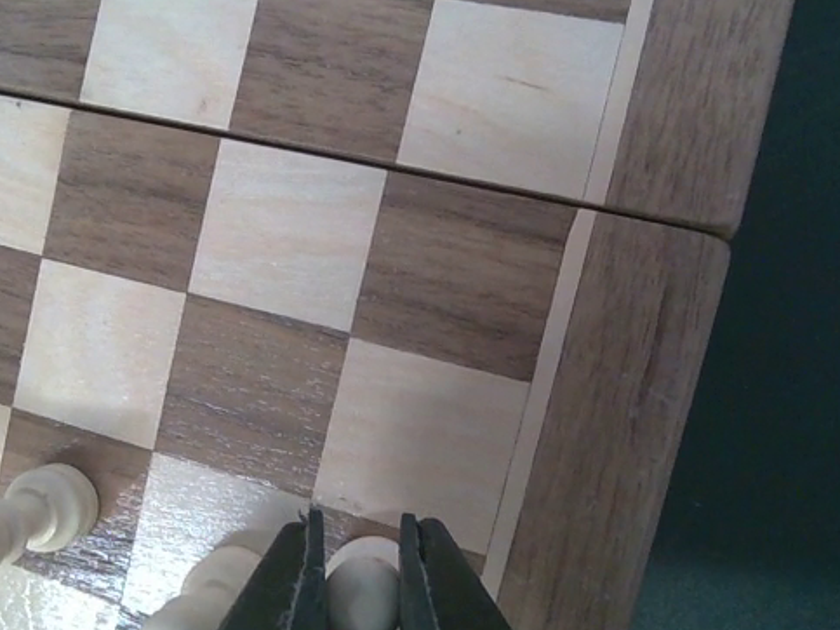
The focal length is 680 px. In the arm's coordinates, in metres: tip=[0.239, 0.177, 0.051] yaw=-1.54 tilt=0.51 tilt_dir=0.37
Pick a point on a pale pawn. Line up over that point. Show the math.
Pale pawn: pixel (47, 509)
Spot straight below the gripper: (360, 557)
Offset right in the image ≈ -0.057 m
Offset up in the image ≈ 0.002 m
Image right, in the arm's axes = (cos(yaw), sin(yaw)) = (cos(-1.54), sin(-1.54)) = (0.031, -1.000)
Image up, in the arm's axes = (-sin(yaw), cos(yaw)) = (1.000, 0.031)
Move = offset right × image right + offset up × image up = -0.057 × (0.031, -1.000) + 0.002 × (1.000, 0.031) = (0.000, 0.057) m
New position = tip + move = (0.239, 0.177) + (0.000, 0.057) = (0.239, 0.234) m
Length of the move = √(0.000² + 0.057²) = 0.057 m
Lined up before the move (within 0.02 m)? 0.057 ≥ 0.02, so no
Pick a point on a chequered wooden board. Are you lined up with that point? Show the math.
Chequered wooden board: pixel (458, 39)
Spot straight below the gripper: (360, 557)
Offset right in the image ≈ 0.013 m
Offset up in the image ≈ 0.081 m
Image right, in the arm's axes = (cos(yaw), sin(yaw)) = (cos(-1.54), sin(-1.54)) = (0.031, -1.000)
Image up, in the arm's axes = (-sin(yaw), cos(yaw)) = (1.000, 0.031)
Move = offset right × image right + offset up × image up = 0.013 × (0.031, -1.000) + 0.081 × (1.000, 0.031) = (0.081, -0.010) m
New position = tip + move = (0.239, 0.177) + (0.081, -0.010) = (0.320, 0.167) m
Length of the move = √(0.081² + (-0.010)²) = 0.082 m
Lined up (within 0.02 m)? 0.082 ≥ 0.02, so no
